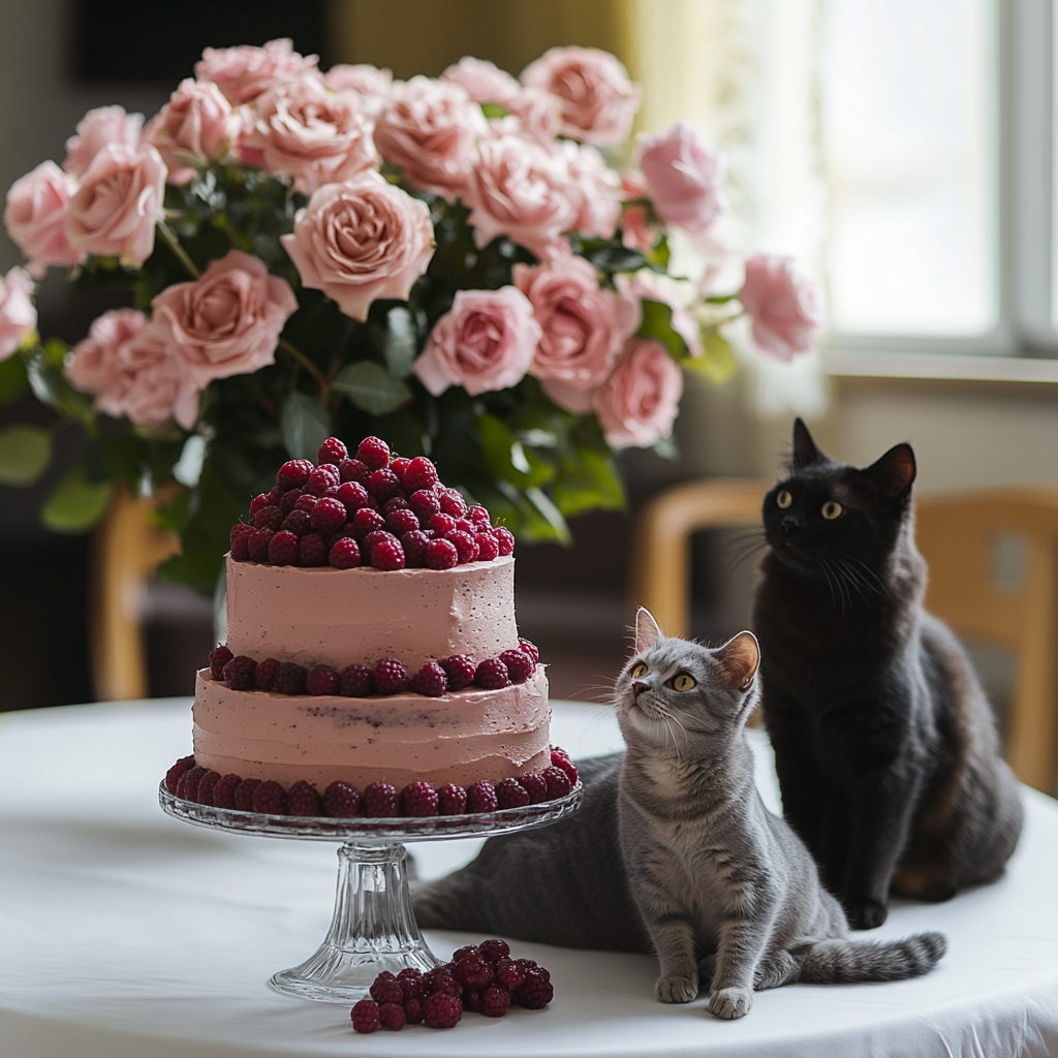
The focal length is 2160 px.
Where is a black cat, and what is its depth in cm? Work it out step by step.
Pixel: (873, 694)
Edge pixels: (801, 424), (924, 897)
Size in the image = sqrt((924 - 801)^2 + (897 - 424)^2) = 489 px
Physical size ≈ 35.0 cm
Depth = focal length * physical size / size in the image = 2160 * 35.0 / 489 = 154.6 cm
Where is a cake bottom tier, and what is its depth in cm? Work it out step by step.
Pixel: (375, 736)
Edge pixels: (193, 733), (549, 736)
Size in the image = sqrt((549 - 193)^2 + (736 - 733)^2) = 356 px
Physical size ≈ 23.3 cm
Depth = focal length * physical size / size in the image = 2160 * 23.3 / 356 = 141.4 cm
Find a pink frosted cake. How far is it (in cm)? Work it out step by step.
Pixel: (370, 654)
Edge pixels: (329, 441), (402, 812)
Size in the image = sqrt((402 - 329)^2 + (812 - 441)^2) = 378 px
Physical size ≈ 25.0 cm
Depth = focal length * physical size / size in the image = 2160 * 25.0 / 378 = 142.9 cm
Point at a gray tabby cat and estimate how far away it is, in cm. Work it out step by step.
Pixel: (675, 850)
Edge pixels: (493, 838), (933, 965)
Size in the image = sqrt((933 - 493)^2 + (965 - 838)^2) = 458 px
Physical size ≈ 30.2 cm
Depth = focal length * physical size / size in the image = 2160 * 30.2 / 458 = 142.4 cm
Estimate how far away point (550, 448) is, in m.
1.93
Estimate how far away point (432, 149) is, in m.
1.77
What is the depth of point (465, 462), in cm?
183.2
